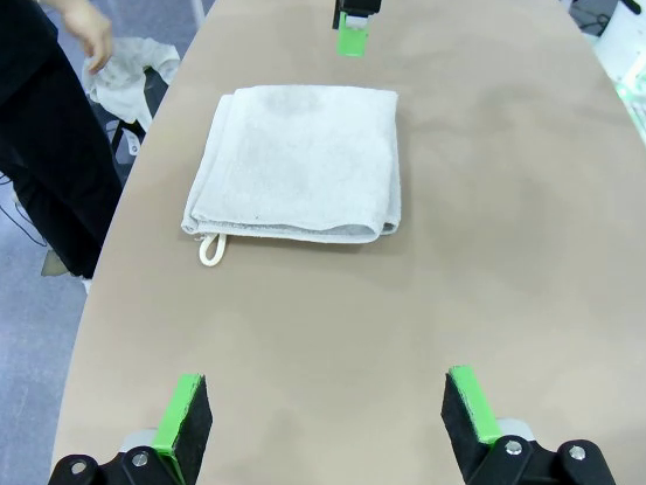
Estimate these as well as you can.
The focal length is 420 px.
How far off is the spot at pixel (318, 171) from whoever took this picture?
~38.2 cm
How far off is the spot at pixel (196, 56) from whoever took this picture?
~51.1 cm
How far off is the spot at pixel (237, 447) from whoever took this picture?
~27.2 cm
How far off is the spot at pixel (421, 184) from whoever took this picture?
~38.5 cm
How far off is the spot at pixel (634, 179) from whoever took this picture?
~38.9 cm
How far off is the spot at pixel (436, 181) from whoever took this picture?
~38.6 cm
